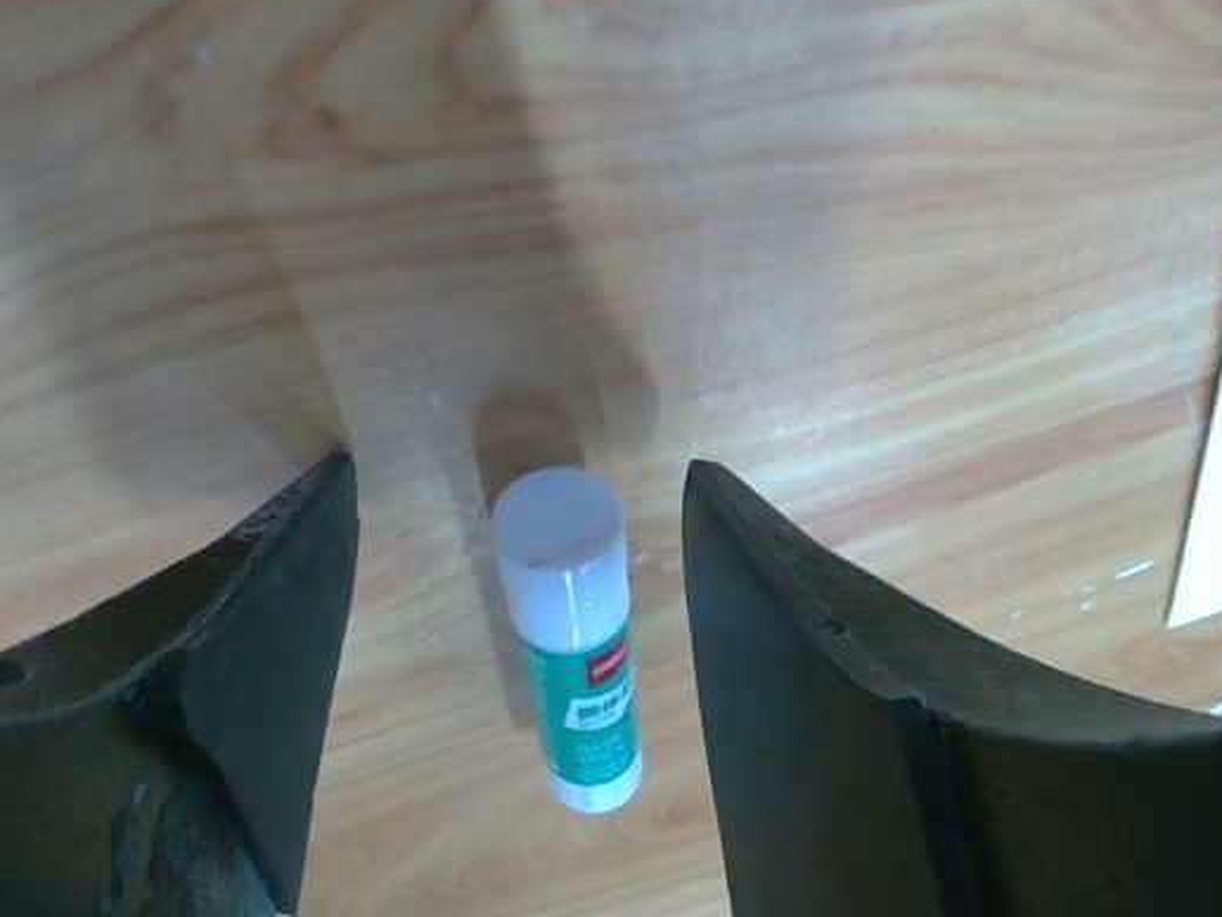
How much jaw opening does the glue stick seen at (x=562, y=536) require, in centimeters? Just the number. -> 1.6
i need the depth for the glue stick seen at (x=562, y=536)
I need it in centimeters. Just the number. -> 15.0
